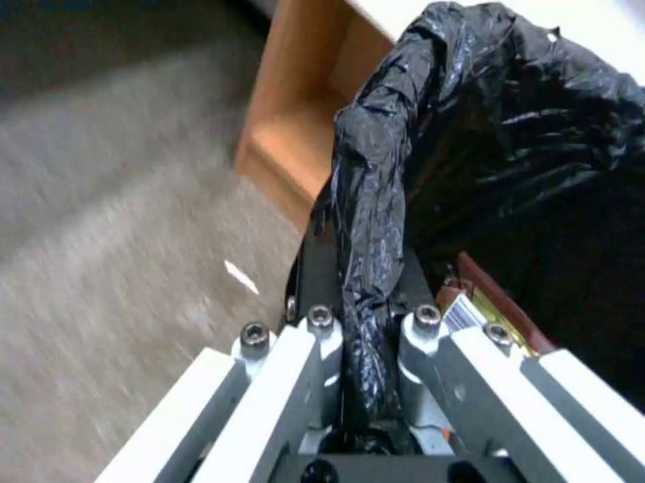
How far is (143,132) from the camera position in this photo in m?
0.535

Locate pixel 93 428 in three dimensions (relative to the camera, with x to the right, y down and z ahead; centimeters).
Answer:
(-22.1, 13.6, 31.3)

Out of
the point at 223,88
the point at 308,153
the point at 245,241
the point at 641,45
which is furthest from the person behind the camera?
the point at 223,88

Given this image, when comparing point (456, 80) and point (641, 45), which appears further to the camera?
point (641, 45)

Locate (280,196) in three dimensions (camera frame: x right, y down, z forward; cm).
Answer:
(-7.1, -5.7, 56.3)

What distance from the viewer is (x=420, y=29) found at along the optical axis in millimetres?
143

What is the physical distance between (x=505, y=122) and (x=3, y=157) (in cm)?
55.9

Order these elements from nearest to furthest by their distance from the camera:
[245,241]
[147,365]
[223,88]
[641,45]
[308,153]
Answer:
[641,45] → [147,365] → [245,241] → [308,153] → [223,88]

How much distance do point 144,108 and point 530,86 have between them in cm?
58.8

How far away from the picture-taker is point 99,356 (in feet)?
1.135

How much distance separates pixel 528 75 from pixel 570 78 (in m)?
0.021

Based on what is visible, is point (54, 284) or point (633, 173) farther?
point (54, 284)

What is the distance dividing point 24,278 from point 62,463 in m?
0.164

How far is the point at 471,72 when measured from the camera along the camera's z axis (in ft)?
0.484

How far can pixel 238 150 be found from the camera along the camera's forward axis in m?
0.554

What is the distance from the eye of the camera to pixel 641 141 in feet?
0.517

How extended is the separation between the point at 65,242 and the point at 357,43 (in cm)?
58.9

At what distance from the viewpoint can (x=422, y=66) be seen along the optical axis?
13.8 centimetres

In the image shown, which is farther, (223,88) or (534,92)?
(223,88)

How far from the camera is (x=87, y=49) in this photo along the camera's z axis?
0.576 meters

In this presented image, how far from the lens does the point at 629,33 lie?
0.286 metres

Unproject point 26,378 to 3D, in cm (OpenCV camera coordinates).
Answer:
(-28.4, 9.9, 31.1)

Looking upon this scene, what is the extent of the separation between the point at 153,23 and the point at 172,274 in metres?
0.509
